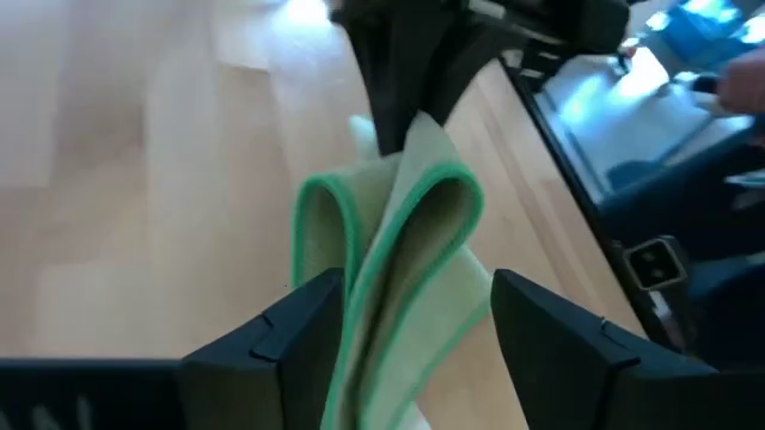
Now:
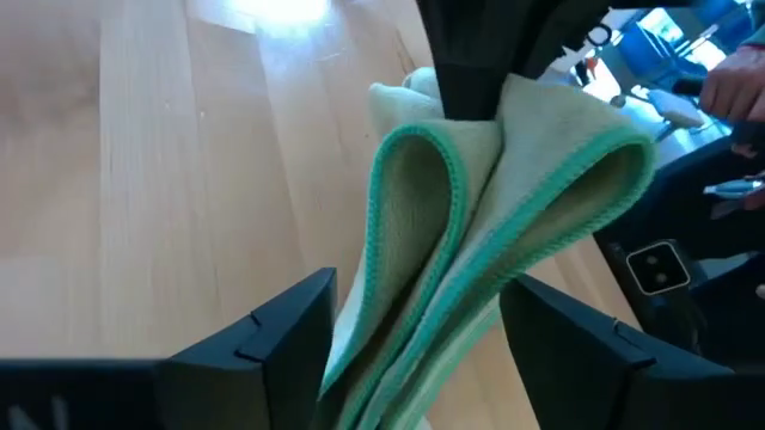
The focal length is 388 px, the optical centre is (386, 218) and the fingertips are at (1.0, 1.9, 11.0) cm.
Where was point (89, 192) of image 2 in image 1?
[139, 211]
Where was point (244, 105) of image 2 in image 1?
[261, 133]
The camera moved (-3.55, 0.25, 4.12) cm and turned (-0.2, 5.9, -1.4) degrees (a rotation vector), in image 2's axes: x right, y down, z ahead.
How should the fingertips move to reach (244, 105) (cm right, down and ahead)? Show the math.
Same point in image 1: (261, 133)
Lens distortion: small
With the camera's turn undone = (261, 133) rotated by (0.2, -5.9, 1.4) degrees = (217, 125)
Shift in x = 217 - 244 = -27 px
Pixels from centre = 217 - 386 = -169 px
Depth = (focal length * move right - pixels from centre * move ahead) / shift = (388 * (-3.55) - (-169) * 4.12) / (-27) = (-1377.4 - (-696.28)) / (-27) = -681.12 / (-27) = 25.2 cm
Right of the camera = (x - centre x) * depth / focal length = (244 - 386) * 25.2 / 388 = -9.2 cm
Down from the camera = (y - centre y) * depth / focal length = (105 - 218) * 25.2 / 388 = -7.3 cm
Offset = (right, down, depth) - fingertips = (-9.2, -7.3, 25.2) - (1.0, 1.9, 11.0) = (-10.2, -9.2, 14.2) cm
Between the fingers? no
